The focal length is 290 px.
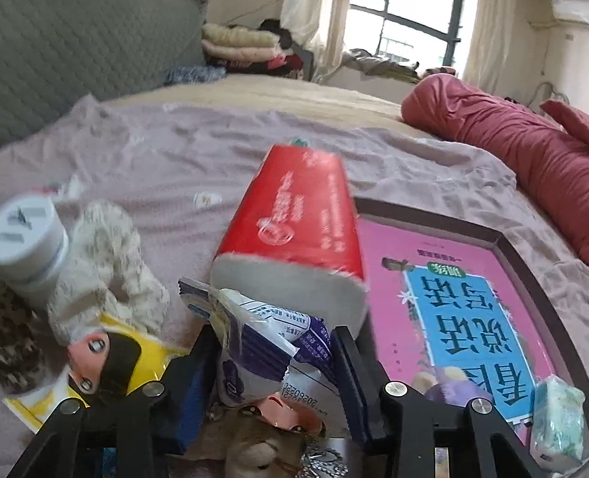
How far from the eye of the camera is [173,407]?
65 mm

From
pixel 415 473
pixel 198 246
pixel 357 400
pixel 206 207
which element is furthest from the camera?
pixel 206 207

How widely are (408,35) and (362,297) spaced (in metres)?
3.851

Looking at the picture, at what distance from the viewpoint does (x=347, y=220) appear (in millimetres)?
163

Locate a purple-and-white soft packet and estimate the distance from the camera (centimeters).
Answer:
(264,345), 7.9 centimeters

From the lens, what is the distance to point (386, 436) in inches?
2.32

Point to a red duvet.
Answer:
(569, 176)

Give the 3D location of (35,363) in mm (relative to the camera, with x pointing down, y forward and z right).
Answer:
(80, 123, -169)

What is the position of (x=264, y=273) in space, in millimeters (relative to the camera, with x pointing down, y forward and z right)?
(15, 124, -13)

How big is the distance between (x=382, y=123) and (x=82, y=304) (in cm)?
96.9

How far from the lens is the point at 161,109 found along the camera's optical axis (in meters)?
0.595

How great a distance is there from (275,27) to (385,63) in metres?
1.095

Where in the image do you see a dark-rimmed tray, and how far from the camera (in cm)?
(487, 271), 28.8 cm

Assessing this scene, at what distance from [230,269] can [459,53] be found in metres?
3.714

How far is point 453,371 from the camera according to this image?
14.7 centimetres

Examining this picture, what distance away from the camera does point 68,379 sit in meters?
0.092

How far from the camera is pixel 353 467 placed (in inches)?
4.73

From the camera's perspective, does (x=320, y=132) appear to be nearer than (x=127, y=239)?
No

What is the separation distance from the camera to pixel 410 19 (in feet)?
8.487

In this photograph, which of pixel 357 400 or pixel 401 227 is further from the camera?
pixel 401 227

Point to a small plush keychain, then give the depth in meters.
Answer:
(259, 459), 0.097 meters

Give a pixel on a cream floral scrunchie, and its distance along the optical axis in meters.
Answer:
(110, 259), 0.148 meters

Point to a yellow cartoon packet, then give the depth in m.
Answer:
[110, 350], 0.109 m
